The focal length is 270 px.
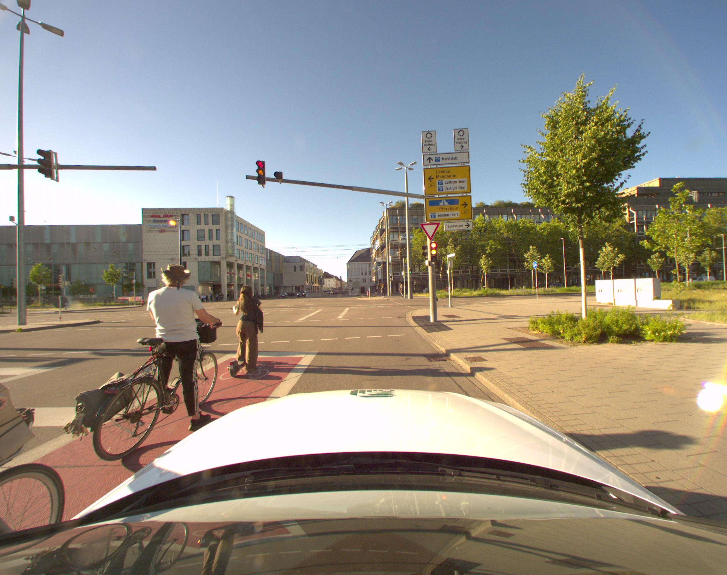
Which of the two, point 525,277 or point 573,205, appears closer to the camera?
point 573,205

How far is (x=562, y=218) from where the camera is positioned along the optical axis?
7373 mm

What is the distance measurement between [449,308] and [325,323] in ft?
29.0

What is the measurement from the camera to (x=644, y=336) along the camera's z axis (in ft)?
19.9

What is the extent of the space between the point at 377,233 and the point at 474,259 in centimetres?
2763

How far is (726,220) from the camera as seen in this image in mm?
60811

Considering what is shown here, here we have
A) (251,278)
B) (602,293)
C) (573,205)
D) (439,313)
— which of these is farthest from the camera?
(251,278)

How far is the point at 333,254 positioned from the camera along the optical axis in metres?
34.3

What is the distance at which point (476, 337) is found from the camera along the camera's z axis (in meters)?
7.47

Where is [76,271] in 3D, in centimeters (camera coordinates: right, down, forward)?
(-6368, -308, 5927)

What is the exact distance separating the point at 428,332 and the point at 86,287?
75.9m

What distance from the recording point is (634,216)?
59.5 metres

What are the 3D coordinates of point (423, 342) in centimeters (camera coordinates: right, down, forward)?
(150, 153, 741)

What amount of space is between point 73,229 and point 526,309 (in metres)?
86.3

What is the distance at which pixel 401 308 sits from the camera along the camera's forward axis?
18.4 metres

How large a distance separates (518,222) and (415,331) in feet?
199

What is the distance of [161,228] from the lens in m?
60.6

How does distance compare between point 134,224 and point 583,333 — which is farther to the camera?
point 134,224

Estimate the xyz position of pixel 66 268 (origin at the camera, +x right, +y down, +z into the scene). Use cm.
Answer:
(-6576, -369, 5914)

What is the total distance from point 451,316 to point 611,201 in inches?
291

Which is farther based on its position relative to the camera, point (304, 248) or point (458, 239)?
point (458, 239)

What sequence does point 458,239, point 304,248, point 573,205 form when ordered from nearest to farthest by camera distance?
point 573,205, point 304,248, point 458,239

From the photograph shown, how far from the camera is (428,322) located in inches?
434
